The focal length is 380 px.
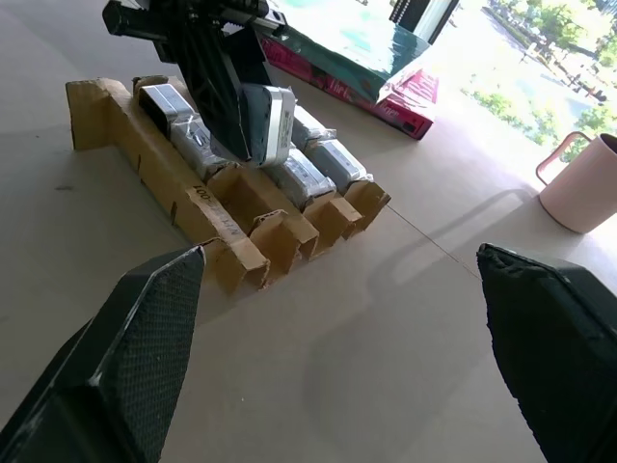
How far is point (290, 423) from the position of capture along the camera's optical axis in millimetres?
201

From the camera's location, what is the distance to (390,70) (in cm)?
43.3

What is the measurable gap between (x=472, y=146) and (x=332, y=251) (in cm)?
34.1

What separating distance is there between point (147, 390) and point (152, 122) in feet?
0.75

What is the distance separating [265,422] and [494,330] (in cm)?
14.6

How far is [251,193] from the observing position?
0.838 feet

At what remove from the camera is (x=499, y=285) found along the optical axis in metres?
0.09

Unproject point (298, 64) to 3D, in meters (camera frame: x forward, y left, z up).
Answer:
(0.462, 0.006, 0.204)

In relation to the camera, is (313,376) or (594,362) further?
(313,376)

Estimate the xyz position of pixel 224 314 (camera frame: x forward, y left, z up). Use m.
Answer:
(0.231, 0.048, -0.051)

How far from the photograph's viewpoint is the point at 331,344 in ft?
0.80

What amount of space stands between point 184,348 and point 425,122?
0.45 metres

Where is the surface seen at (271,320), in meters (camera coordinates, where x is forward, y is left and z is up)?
(0.240, 0.020, -0.056)

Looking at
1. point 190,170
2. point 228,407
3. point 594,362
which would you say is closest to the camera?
point 594,362

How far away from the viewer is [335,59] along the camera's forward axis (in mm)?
430

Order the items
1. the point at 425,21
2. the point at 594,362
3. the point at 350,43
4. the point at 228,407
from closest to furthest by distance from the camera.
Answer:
the point at 594,362 → the point at 228,407 → the point at 350,43 → the point at 425,21

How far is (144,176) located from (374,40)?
350mm

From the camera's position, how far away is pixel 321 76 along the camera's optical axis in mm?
465

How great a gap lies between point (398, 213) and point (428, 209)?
0.04 m

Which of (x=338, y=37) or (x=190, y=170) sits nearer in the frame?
(x=190, y=170)

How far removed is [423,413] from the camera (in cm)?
23.5

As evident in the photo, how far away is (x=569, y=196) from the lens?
46.1 cm

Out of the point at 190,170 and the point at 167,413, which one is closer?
the point at 167,413
